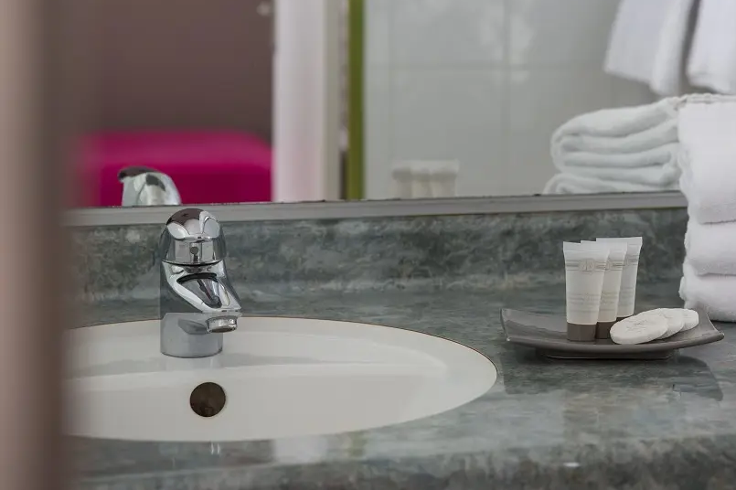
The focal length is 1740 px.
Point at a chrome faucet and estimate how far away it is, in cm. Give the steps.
Pixel: (194, 286)
Opposite edges: (191, 207), (197, 356)
Apparent size = √((197 − 191)² + (356 − 207)²) = 149 px
Physical size ≈ 14.6 cm
Depth = focal length × physical size ÷ apparent size = 1740 × 14.6 ÷ 149 = 170.5 cm
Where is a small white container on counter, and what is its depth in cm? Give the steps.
Pixel: (583, 288)
Opposite edges: (581, 341), (587, 244)
Apparent size = √((587 − 581)² + (341 − 244)²) = 97 px
Physical size ≈ 9.3 cm
Depth = focal length × physical size ÷ apparent size = 1740 × 9.3 ÷ 97 = 166.8 cm
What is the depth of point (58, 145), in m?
0.754
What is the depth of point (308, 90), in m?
1.919
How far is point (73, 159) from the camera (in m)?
0.754
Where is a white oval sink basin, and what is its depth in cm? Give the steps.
Pixel: (265, 379)
Opposite edges: (68, 386), (493, 373)
Apparent size = √((493 − 68)² + (386 − 373)²) = 425 px
Physical size ≈ 41.8 cm
Depth = focal length × physical size ÷ apparent size = 1740 × 41.8 ÷ 425 = 171.1 cm
